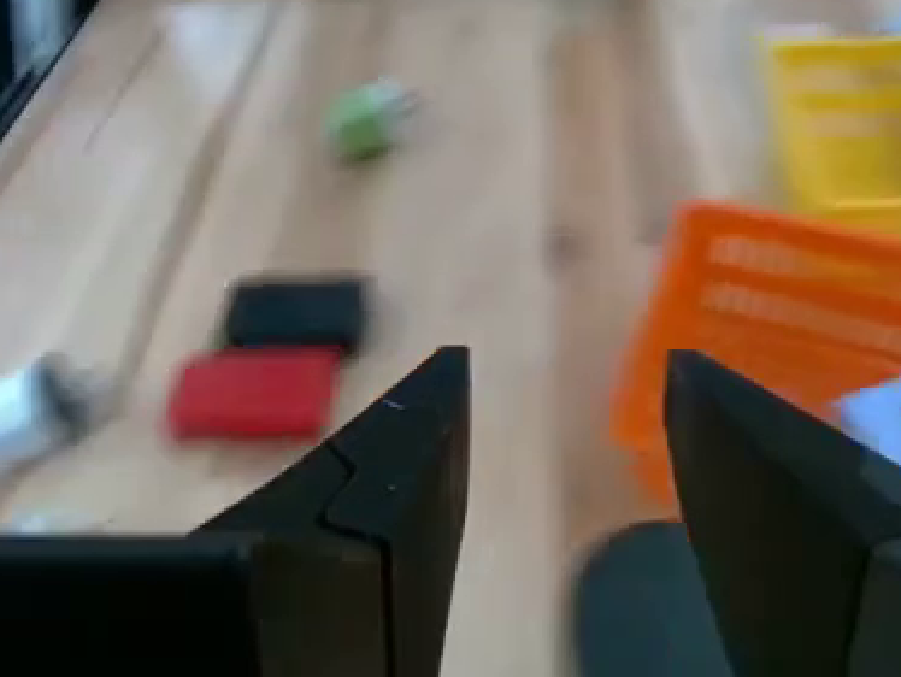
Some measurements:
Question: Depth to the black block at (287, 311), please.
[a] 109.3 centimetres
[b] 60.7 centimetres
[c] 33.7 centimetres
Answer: c

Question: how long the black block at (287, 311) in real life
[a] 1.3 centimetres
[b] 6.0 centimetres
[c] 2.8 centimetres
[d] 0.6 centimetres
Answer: b

